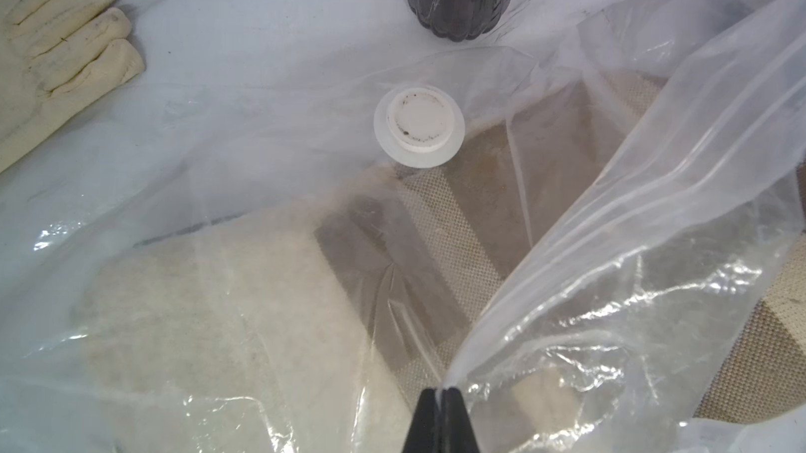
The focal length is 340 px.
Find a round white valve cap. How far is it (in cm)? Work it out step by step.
Pixel: (419, 118)
Endpoints: (374, 127), (464, 127)
Apparent size = 464 - 374 = 90 px
Physical size: about 7.5 cm
Depth = focal length * physical size / apparent size = 340 * 7.5 / 90 = 28.3 cm
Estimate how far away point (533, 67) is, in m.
0.342
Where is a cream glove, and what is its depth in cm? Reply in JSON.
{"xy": [53, 54], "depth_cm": 27.3}
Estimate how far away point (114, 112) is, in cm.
28.1
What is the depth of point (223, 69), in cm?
30.0
